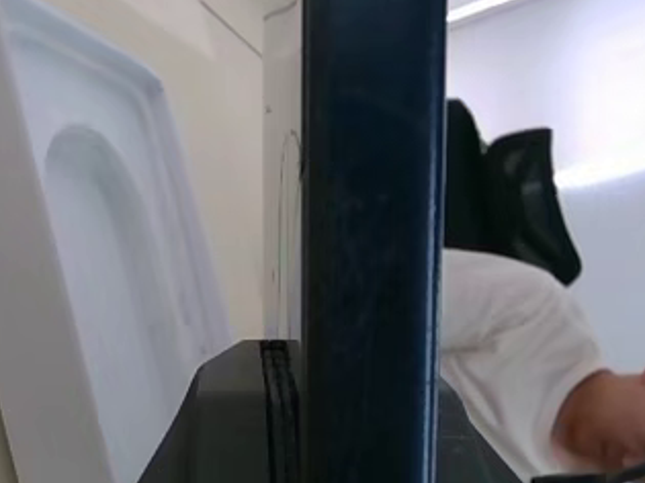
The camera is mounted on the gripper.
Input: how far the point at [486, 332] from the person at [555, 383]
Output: Approx. 10.7 cm
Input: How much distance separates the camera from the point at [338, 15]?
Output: Approx. 6.1 cm
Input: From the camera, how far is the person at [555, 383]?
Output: Approx. 105.2 cm
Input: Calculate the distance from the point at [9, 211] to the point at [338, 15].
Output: Approx. 12.1 cm
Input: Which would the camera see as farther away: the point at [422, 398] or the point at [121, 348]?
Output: The point at [121, 348]
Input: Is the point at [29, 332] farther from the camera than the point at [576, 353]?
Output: No
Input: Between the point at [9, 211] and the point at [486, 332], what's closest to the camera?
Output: The point at [9, 211]
